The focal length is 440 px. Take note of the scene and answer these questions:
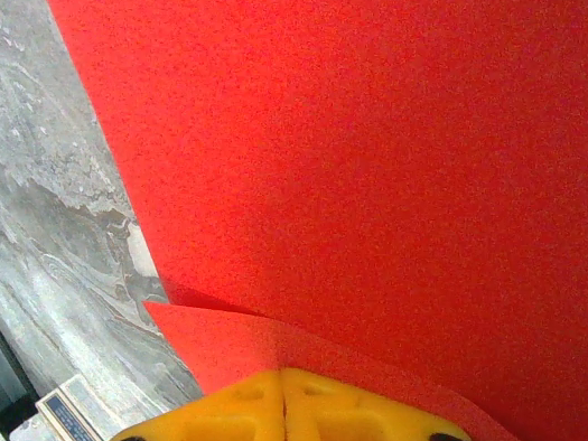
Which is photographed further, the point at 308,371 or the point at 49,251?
the point at 49,251

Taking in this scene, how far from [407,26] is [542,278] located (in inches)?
1.21

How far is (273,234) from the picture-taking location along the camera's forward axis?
0.244ft

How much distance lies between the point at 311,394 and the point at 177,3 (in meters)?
0.067

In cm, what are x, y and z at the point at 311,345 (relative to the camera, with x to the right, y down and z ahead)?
(0.3, 2.3, 8.1)

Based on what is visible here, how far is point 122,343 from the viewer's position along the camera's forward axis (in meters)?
0.162

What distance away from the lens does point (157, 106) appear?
0.079m

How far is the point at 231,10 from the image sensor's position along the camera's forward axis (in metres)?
0.058

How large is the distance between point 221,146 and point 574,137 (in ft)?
0.164

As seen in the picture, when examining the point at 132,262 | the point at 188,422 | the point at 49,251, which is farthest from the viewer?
the point at 49,251

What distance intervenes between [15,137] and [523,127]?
0.478 feet

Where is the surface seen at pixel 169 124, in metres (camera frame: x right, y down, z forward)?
(-0.023, -0.017, 0.079)

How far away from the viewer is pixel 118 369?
18.5cm

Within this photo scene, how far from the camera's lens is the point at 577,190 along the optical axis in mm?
42

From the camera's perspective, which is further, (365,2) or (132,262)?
(132,262)

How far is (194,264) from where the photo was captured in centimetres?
9.7

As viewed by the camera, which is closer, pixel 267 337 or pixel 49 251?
pixel 267 337

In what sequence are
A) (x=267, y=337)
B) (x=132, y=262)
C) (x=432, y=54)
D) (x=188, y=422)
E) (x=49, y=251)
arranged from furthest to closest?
(x=49, y=251) → (x=132, y=262) → (x=267, y=337) → (x=188, y=422) → (x=432, y=54)

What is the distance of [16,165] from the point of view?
148mm

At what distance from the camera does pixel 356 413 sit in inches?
2.79

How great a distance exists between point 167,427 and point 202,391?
0.064 meters

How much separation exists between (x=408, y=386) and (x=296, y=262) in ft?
0.087

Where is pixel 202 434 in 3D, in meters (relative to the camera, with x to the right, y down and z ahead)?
(-0.015, 0.035, 0.070)
